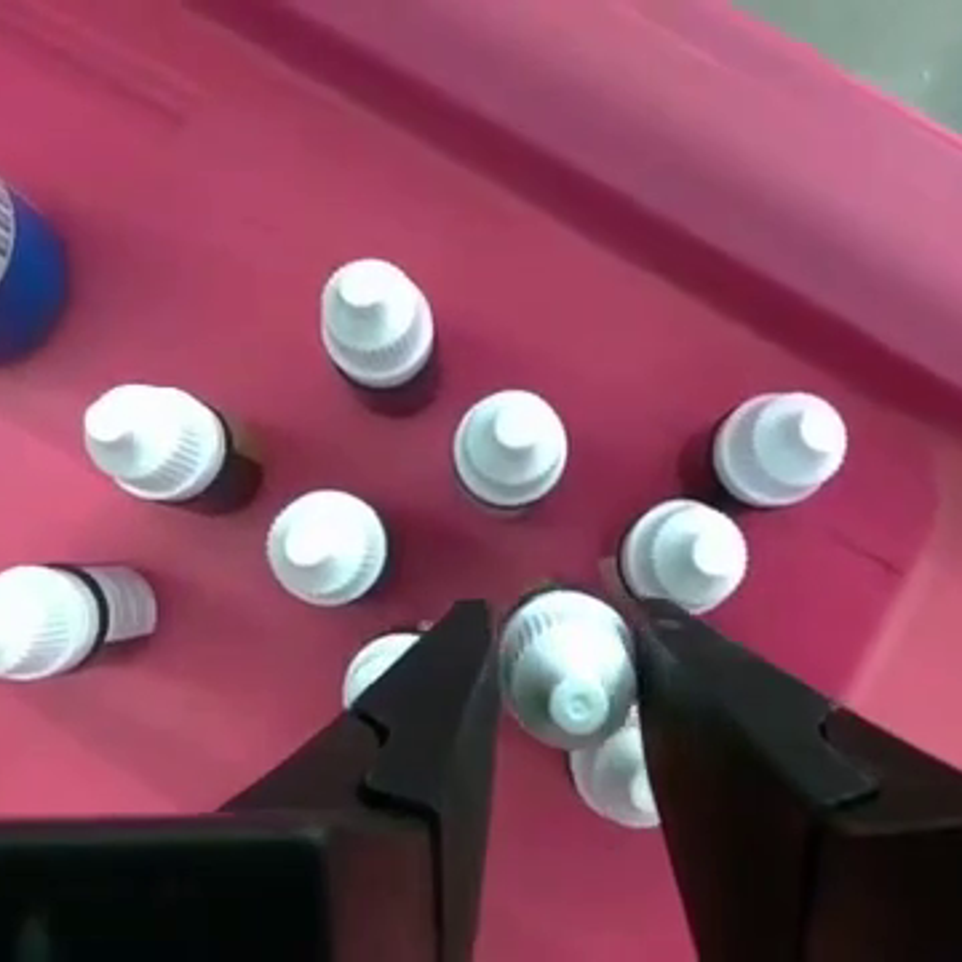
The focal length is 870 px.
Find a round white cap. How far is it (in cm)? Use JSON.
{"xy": [330, 533], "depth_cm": 12.2}
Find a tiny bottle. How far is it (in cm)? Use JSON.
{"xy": [22, 626], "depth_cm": 12.1}
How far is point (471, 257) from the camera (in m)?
0.17
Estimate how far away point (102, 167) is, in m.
0.17
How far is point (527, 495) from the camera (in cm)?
13.1
